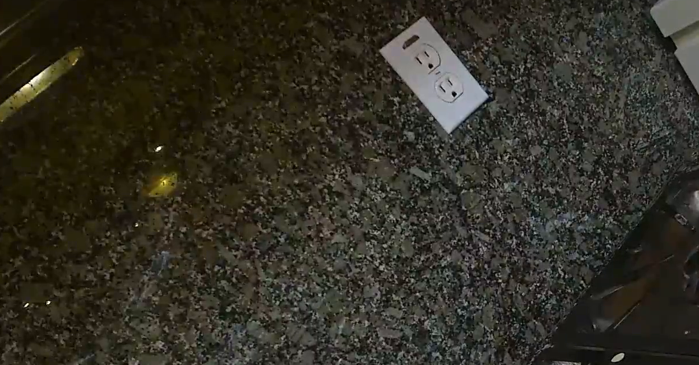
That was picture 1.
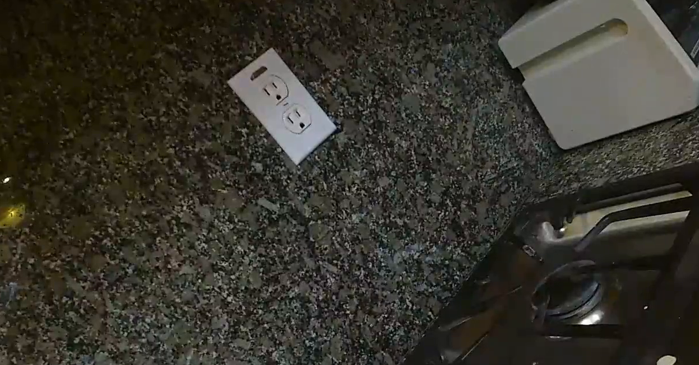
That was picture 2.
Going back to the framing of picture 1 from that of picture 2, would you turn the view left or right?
left

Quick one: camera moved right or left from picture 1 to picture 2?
right

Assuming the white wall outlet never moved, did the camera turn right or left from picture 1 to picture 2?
right

